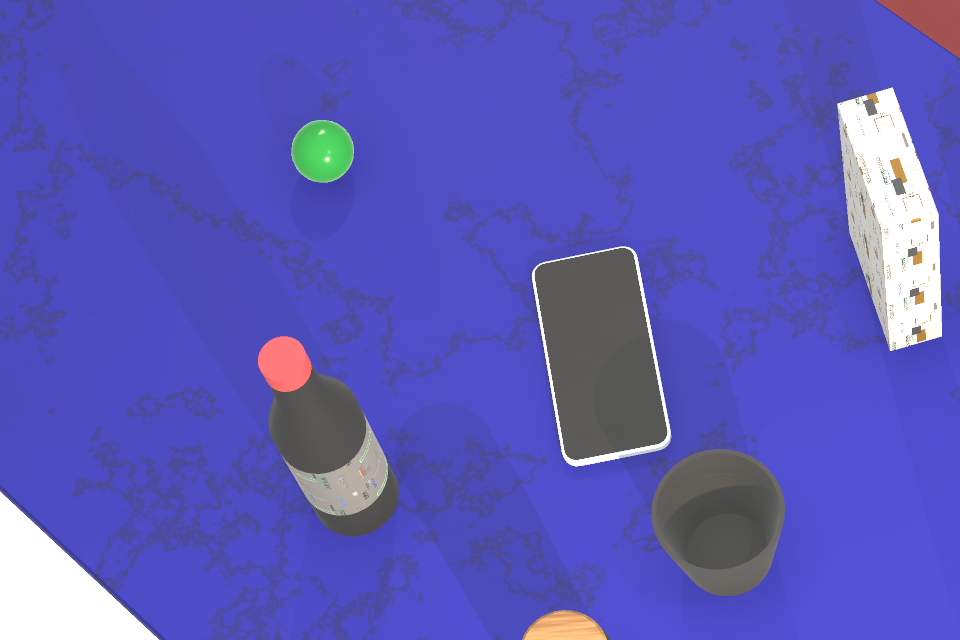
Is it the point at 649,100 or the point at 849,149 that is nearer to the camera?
the point at 849,149

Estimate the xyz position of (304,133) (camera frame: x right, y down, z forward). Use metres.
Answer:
(-0.126, -0.134, 2.027)

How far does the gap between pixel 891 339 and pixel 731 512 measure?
16.1cm

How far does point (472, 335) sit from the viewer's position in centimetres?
198.5

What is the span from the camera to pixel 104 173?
6.856ft

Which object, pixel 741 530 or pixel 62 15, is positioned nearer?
pixel 741 530

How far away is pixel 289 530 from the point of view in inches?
76.57

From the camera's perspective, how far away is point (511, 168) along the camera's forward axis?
203.7cm

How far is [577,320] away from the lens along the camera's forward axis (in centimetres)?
196.8

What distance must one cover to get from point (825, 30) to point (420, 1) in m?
0.30

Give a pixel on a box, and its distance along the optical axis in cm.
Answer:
(891, 218), 176.6 cm

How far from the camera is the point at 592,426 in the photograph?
6.340 ft

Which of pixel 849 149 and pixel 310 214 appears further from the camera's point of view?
pixel 310 214

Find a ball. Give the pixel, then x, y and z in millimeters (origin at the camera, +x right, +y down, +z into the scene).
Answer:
[322,151], at (-112, -120, 2019)

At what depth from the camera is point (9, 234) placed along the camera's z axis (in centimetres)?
208.0

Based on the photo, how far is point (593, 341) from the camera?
1.96 m

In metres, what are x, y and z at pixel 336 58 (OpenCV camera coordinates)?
(-0.106, -0.194, 2.100)

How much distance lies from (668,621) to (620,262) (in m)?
0.26

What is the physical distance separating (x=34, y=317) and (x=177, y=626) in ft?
0.88
